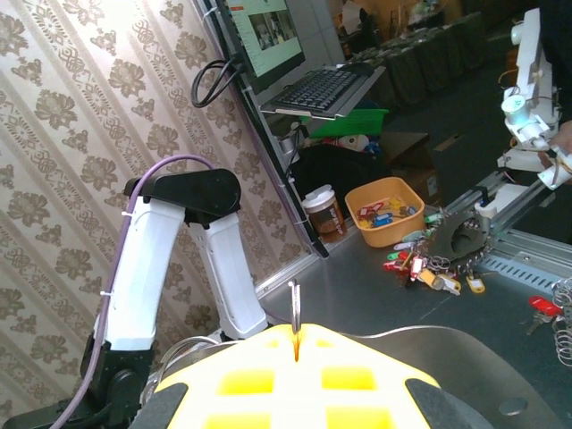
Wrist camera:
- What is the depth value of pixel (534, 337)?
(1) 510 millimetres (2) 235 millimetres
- (1)
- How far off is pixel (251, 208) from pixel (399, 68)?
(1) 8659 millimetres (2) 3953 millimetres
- (2)
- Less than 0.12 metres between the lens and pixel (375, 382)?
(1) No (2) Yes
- (2)
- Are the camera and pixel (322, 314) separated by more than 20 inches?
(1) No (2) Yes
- (2)
